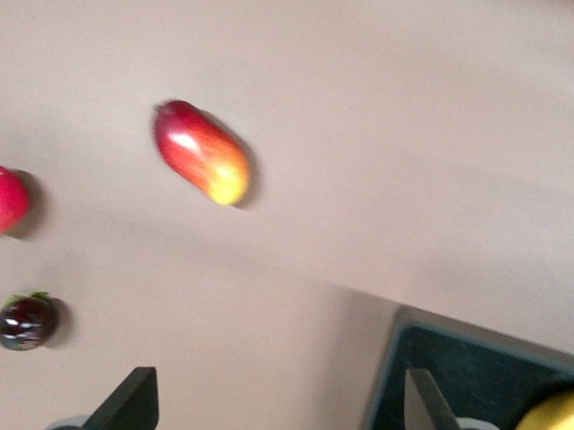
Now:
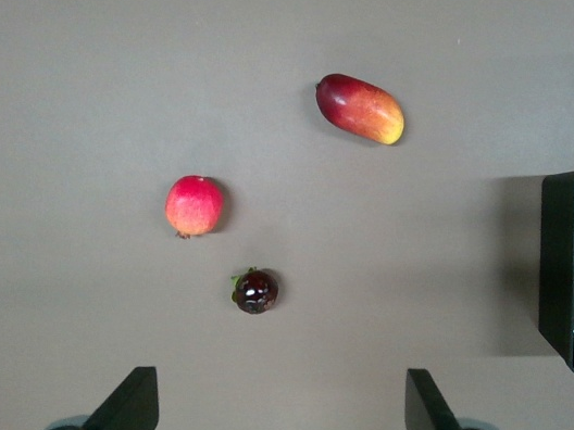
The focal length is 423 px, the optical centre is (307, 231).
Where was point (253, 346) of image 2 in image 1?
[21, 382]
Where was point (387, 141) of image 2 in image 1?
[219, 199]
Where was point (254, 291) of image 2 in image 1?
[17, 323]
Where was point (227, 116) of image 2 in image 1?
[62, 109]
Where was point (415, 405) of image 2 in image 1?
on the gripper
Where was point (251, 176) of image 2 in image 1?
[70, 187]
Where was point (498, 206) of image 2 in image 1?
[336, 318]
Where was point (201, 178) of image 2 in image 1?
[1, 171]
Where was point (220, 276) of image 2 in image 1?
[3, 289]
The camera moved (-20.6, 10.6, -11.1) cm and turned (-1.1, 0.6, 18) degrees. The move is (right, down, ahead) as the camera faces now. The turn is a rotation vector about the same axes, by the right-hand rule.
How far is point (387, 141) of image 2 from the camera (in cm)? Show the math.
In image 1: (219, 199)
Lens distortion: small
With the camera's turn undone = (219, 199) rotated by (1.1, -0.6, -18) degrees = (207, 220)
Parallax in x = 207 - 387 = -180 px
Pixels from centre = 207 - 307 = -100 px
Depth = (focal length × move right - pixels from centre × move ahead) / parallax = (423 × (-20.6) - (-100) × (-11.1)) / (-180) = (-8713.8 - 1110) / (-180) = -9823.8 / (-180) = 54.6 cm
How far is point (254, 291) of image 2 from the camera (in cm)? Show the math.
In image 1: (17, 323)
Lens distortion: small
With the camera's turn undone = (17, 323) rotated by (1.1, -0.6, -18) degrees = (54, 401)
Parallax in x = 54 - 254 = -200 px
Pixels from centre = 54 - 307 = -253 px
Depth = (focal length × move right - pixels from centre × move ahead) / parallax = (423 × (-20.6) - (-253) × (-11.1)) / (-200) = (-8713.8 - 2808.3) / (-200) = -11522.1 / (-200) = 57.6 cm
